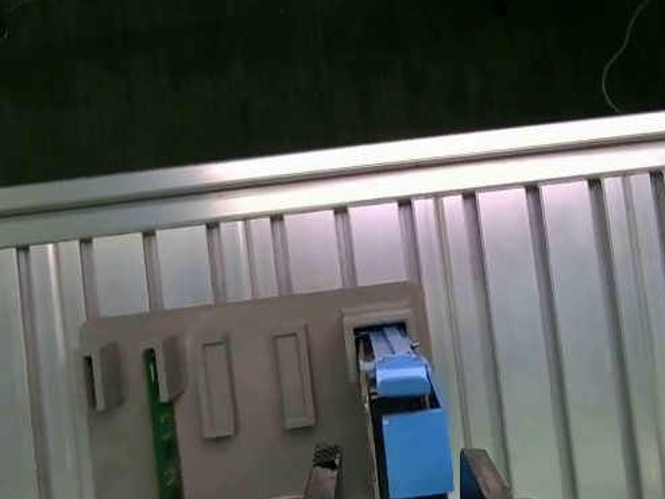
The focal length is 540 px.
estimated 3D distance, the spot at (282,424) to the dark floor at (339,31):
991 mm.
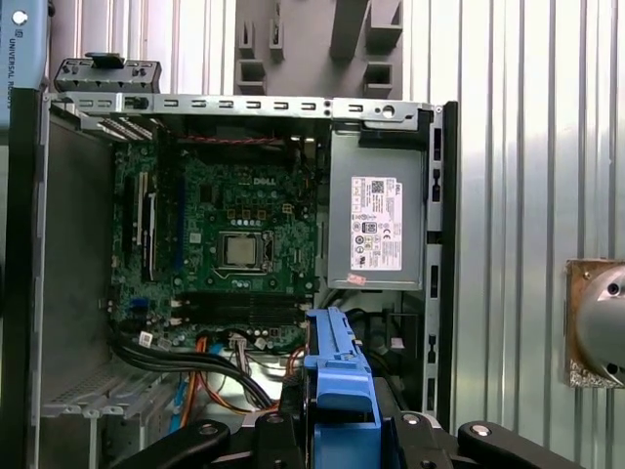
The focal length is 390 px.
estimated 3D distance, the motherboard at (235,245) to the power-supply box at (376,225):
199 mm.
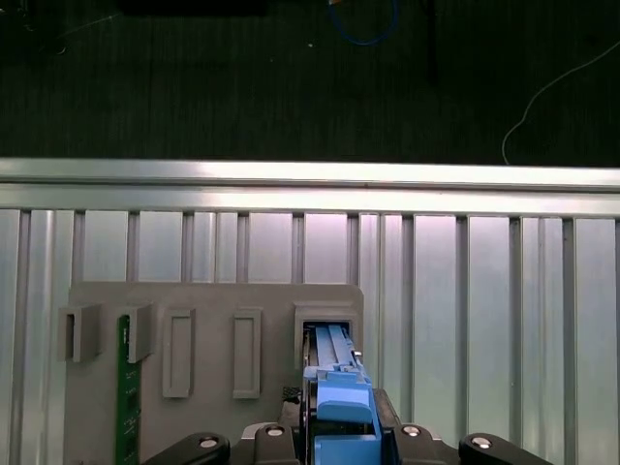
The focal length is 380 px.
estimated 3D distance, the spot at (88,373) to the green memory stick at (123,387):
40 mm.
